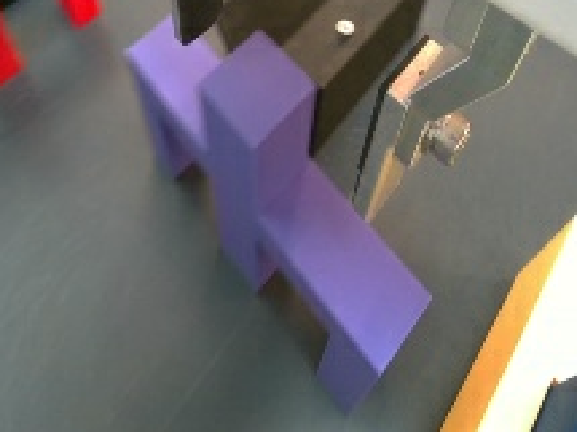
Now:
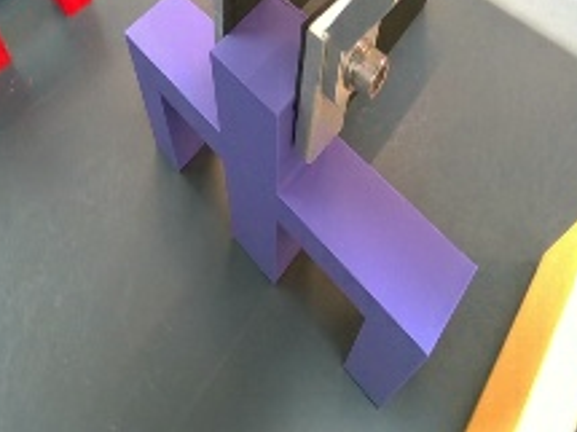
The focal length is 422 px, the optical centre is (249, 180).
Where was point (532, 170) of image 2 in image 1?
[512, 194]
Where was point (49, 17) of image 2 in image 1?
[59, 28]
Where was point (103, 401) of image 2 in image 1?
[100, 393]
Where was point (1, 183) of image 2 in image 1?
[10, 185]
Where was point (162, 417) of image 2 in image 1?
[155, 411]
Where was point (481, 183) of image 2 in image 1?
[463, 205]
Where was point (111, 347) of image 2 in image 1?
[109, 344]
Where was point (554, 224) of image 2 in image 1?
[530, 246]
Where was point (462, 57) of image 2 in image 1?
hidden
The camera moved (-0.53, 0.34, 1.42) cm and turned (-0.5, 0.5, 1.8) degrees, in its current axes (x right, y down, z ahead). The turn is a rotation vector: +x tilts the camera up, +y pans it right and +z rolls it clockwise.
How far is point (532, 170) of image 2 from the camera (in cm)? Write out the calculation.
Same point in image 1: (512, 194)
Lens distortion: small
Without the rotation = (512, 194) rotated by (0.5, -0.5, -1.8) degrees = (507, 182)
Parallax in x = 507 - 532 = -25 px
Pixels from centre = 507 - 249 = 258 px
Depth = (focal length · move right - pixels from centre · move ahead) / parallax = (422 · (-0.53) - 258 · 1.42) / (-25) = (-223.66 - 366.36) / (-25) = -590.02 / (-25) = 23.6 cm
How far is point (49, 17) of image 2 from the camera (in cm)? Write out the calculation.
Same point in image 1: (59, 28)
Lens distortion: small, but non-square pixels can throw off triangulation
Depth ≈ 29.1 cm
